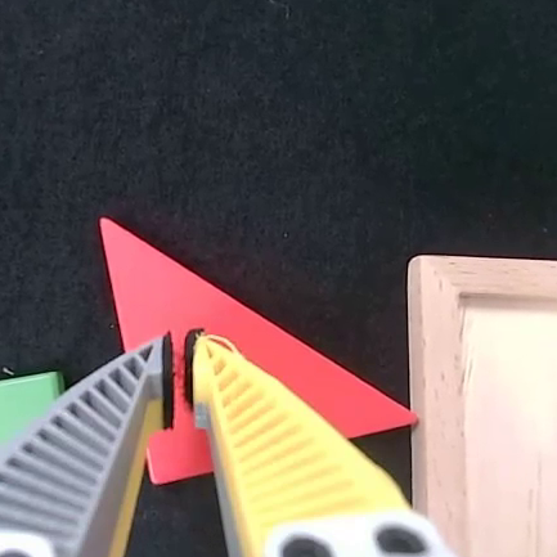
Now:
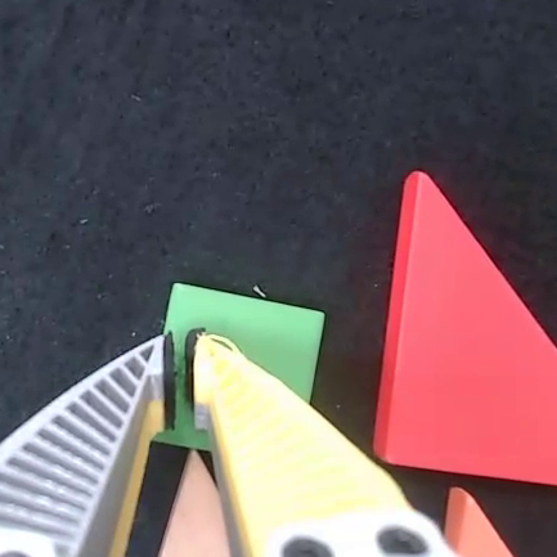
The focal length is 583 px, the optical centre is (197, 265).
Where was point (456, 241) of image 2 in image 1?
[151, 266]
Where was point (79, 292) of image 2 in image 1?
out of view
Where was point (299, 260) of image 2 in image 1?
[33, 330]
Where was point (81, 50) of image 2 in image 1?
out of view
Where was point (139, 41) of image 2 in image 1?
out of view
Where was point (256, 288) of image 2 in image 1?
[5, 369]
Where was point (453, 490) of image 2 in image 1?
hidden
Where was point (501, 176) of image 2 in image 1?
[188, 193]
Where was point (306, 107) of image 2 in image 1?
out of view
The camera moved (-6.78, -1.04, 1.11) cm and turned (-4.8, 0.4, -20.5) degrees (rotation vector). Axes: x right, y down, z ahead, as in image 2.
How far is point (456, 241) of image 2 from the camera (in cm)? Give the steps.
Same point in image 1: (151, 266)
Lens distortion: small
Without the rotation = (151, 266) rotated by (4.8, -0.4, 20.5) degrees = (158, 201)
Disparity in x = 158 - 456 = -298 px
Pixels from centre = 158 - 197 = -39 px
Depth = (focal length * move right - pixels from centre * move ahead) / disparity = (583 * (-6.78) - (-39) * 1.11) / (-298) = (-3952.74 - (-43.29)) / (-298) = -3909.45 / (-298) = 13.1 cm
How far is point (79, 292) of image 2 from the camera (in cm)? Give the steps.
Same point in image 1: out of view, so can't triangulate
Estimated depth ~ 13.5 cm
